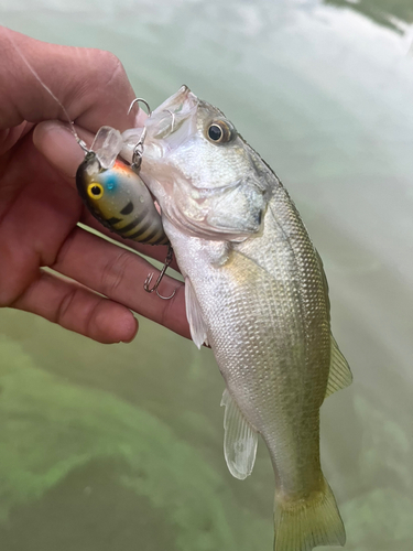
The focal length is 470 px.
### I need to know which of the treble hook near 160,277 and the fishing lure near 120,195 is farther from the camera.
That's the treble hook.

### What's the as-the-crow-flies distance from the treble hook near 160,277 to the fishing lure near 120,195 in inches?
Close to 2.1 inches.

### Give the depth of pixel 99,467 relative to the camera. (Unit: inches)
11.4 inches or so.

### Quick one: depth of pixel 193,196 in inches?
Looks like 7.4 inches.

### Where along the depth axis is pixel 270,187, counting from the camera in inches?
About 7.8 inches from the camera.

